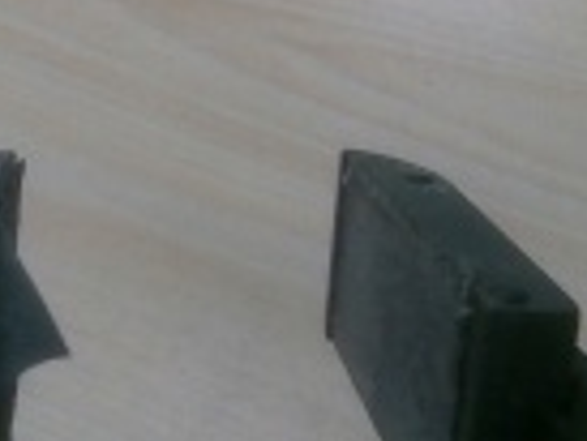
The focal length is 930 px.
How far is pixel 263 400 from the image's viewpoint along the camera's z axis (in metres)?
0.218

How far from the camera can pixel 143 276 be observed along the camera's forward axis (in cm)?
23.1

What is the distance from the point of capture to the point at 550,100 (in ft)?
0.846

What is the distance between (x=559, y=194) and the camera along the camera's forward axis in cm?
24.4

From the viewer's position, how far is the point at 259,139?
252 mm

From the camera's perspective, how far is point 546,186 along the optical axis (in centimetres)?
24.6
